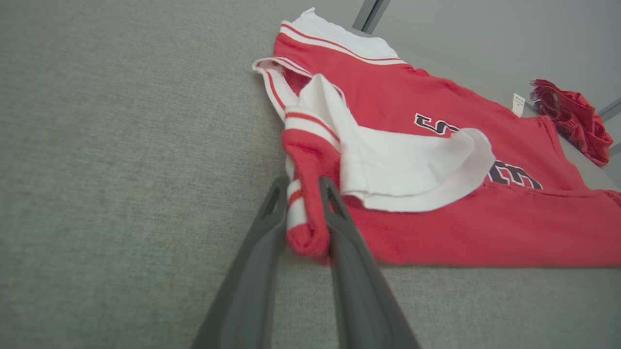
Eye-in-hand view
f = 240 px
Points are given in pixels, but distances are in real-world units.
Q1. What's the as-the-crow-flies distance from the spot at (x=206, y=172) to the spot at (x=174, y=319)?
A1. 3 in

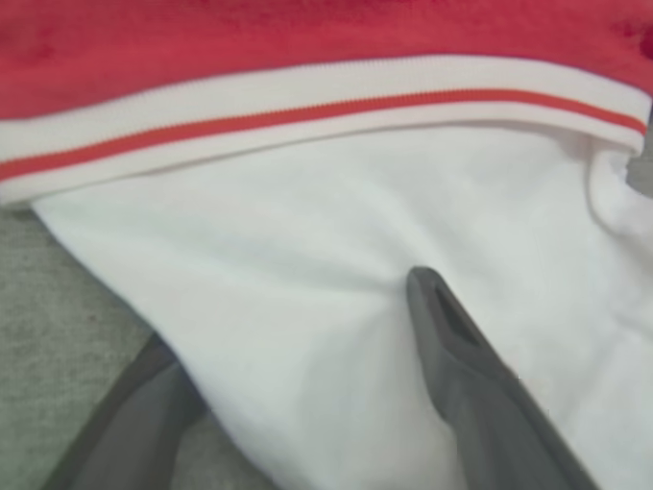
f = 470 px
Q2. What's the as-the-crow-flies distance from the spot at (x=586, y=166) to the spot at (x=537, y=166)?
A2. 1 in

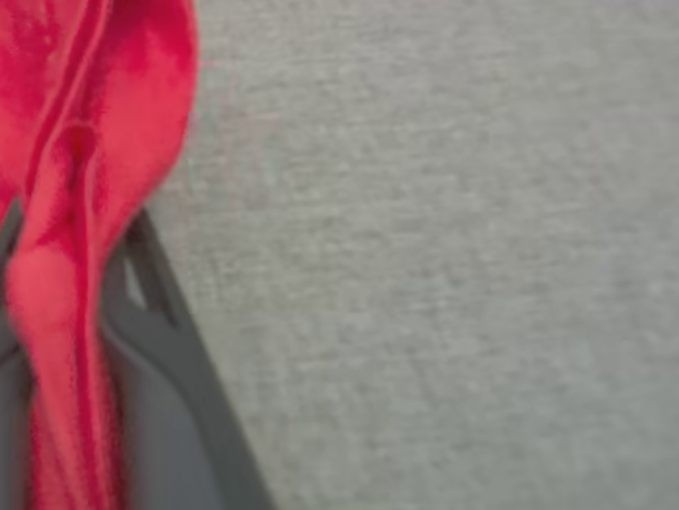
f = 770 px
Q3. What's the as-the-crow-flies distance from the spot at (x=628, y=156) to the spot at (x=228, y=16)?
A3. 3 in

